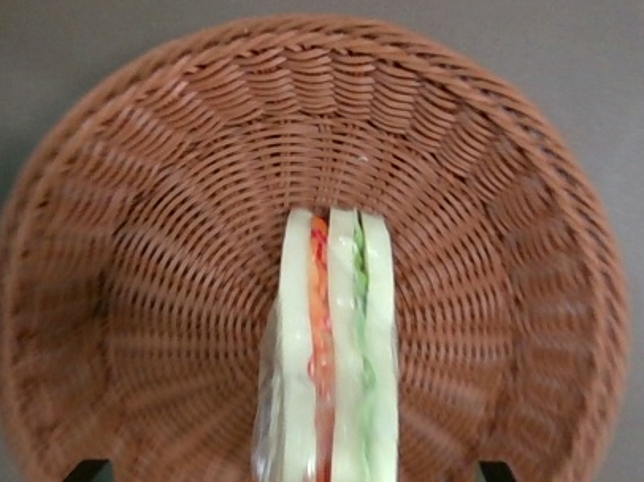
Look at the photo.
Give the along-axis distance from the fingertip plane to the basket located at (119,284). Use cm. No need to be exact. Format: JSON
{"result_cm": 16}
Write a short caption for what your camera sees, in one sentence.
A wrapped sandwich rests in a round brown wicker basket.
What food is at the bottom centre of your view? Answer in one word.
Sandwich
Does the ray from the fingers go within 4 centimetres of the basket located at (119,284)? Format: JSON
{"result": false}
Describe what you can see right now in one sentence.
I'm looking down into a round, brown woven basket on a grey surface, with a plastic-wrapped white-bread sandwich with orange-red and green fillings inside it, and dark tips showing at the bottom edge of the view.
